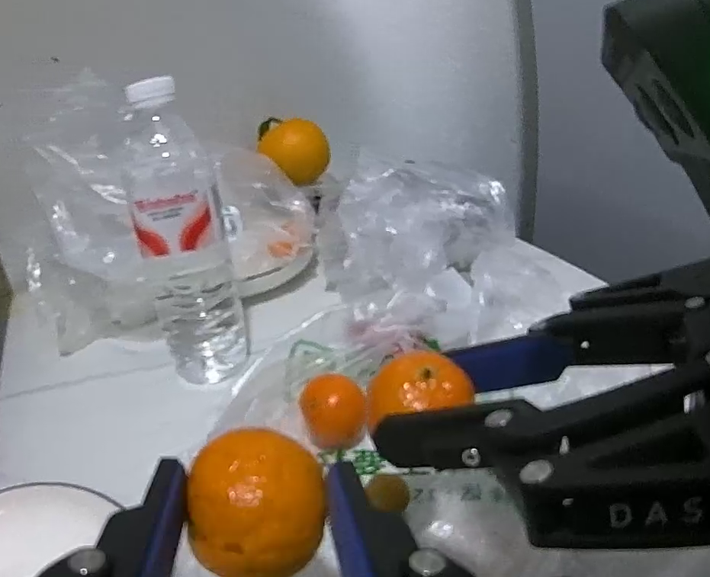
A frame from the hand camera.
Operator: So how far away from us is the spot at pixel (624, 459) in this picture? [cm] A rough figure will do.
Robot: 8 centimeters
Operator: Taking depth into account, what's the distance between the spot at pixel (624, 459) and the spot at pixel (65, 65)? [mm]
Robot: 662 millimeters
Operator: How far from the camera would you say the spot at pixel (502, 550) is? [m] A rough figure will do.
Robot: 0.21 meters
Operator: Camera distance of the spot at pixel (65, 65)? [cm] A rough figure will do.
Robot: 47 centimeters
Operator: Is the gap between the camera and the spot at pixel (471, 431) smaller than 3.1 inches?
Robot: no
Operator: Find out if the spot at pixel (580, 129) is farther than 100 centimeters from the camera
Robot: no
